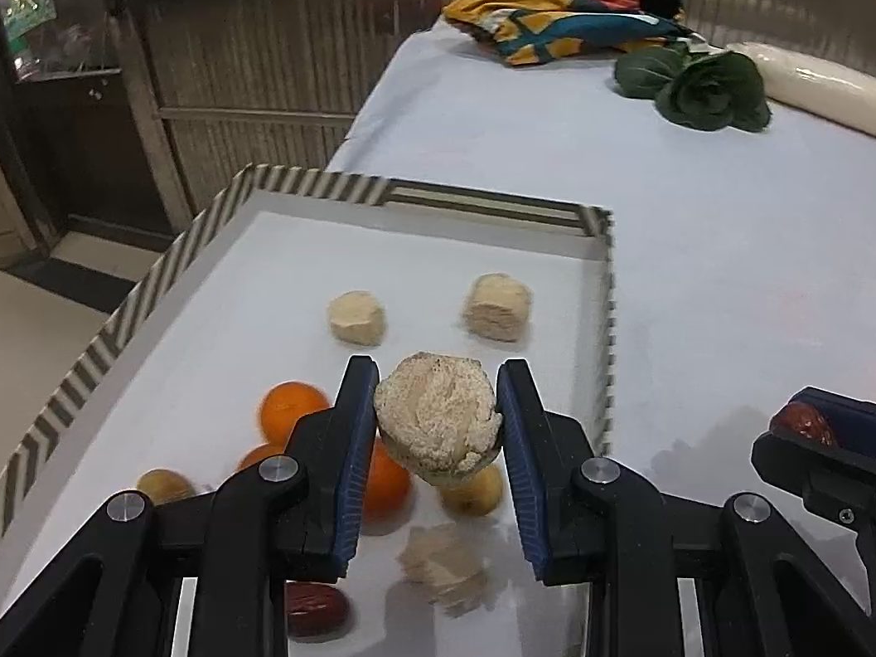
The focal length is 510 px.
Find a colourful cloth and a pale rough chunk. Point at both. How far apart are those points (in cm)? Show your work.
Colourful cloth: at (535, 10), depth ≈ 50.6 cm
Pale rough chunk: at (499, 302), depth ≈ 22.7 cm
Difference across the image ≈ 29.9 cm
Depth difference = 50.6 - 22.7 = 27.9 cm
Total distance = sqrt(difference across the image^2 + depth difference^2) = sqrt(29.9^2 + 27.9^2) = 40.9 cm
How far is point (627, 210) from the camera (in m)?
0.326
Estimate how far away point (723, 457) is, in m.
0.190
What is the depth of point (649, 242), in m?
0.302
